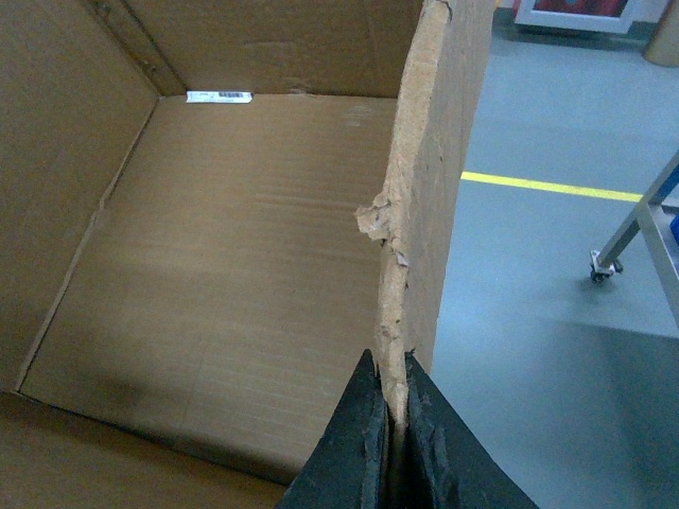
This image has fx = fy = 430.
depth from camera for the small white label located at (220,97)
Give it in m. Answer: about 0.390 meters
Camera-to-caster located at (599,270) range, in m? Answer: about 1.310 meters
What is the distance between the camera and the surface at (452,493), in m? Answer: about 0.061 meters
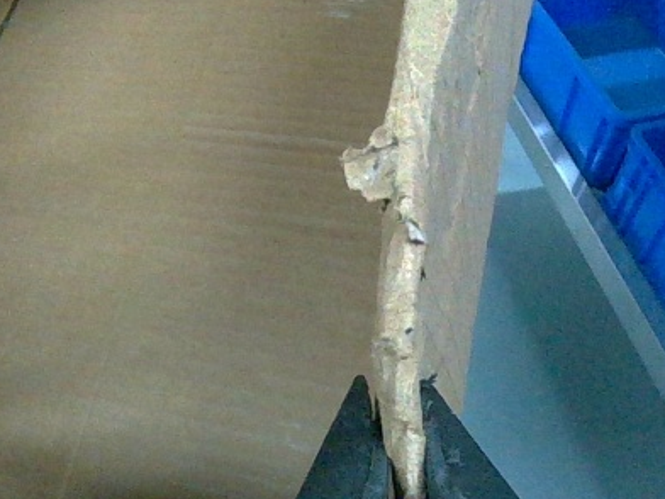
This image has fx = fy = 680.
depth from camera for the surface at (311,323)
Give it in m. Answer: about 0.282 meters
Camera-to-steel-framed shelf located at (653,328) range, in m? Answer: about 0.916 meters
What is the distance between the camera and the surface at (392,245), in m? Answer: about 0.086 meters
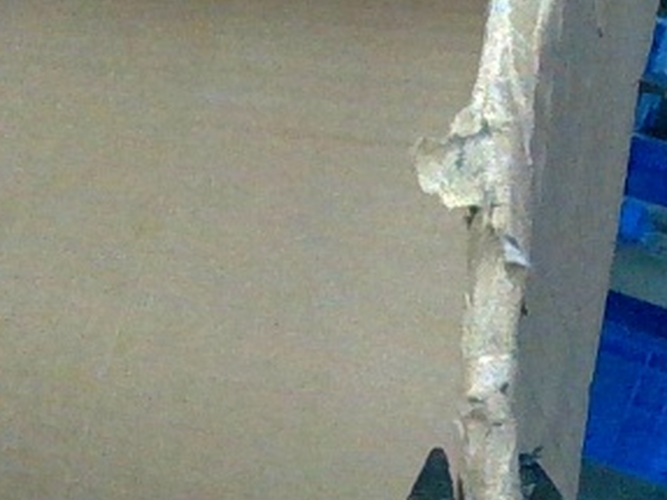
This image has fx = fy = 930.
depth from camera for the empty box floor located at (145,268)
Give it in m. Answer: about 0.323 meters
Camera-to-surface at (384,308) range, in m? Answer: about 0.294 meters
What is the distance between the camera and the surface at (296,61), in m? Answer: about 0.346 meters
